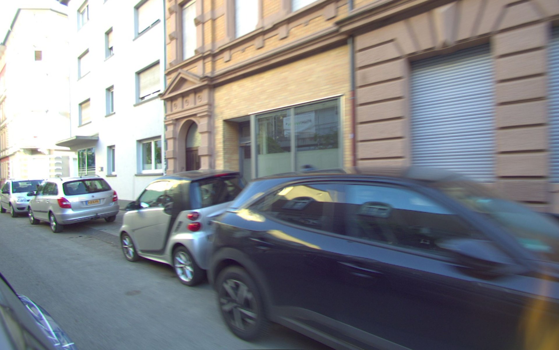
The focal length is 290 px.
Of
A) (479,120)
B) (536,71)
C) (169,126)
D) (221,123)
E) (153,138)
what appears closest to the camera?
(536,71)

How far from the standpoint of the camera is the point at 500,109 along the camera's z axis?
4.11m

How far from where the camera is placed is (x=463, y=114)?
4650mm

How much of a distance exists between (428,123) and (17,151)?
121 feet

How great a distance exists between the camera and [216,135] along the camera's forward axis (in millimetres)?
8674

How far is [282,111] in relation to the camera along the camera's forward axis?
7.26 meters

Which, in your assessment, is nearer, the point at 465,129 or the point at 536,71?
the point at 536,71

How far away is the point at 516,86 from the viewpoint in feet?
13.1

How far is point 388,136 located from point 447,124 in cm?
92

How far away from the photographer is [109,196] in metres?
8.57

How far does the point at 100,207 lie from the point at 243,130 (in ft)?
15.2

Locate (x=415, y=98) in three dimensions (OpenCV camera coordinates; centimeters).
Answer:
(246, -129, 510)

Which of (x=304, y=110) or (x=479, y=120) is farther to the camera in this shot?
(x=304, y=110)

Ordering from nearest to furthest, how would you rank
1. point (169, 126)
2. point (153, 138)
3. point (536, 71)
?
point (536, 71) → point (169, 126) → point (153, 138)

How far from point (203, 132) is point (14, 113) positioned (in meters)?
31.9

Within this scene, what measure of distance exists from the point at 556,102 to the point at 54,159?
113 feet

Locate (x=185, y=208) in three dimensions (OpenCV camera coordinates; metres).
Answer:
(-1.67, 0.63, 5.44)

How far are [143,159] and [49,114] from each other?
74.0ft

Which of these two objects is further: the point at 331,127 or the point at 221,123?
the point at 331,127

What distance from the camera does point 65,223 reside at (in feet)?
25.8

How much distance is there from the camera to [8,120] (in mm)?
34567

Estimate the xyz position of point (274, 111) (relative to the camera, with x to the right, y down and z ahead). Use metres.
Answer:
(-0.01, -1.48, 7.11)

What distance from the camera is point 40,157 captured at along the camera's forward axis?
90.5ft
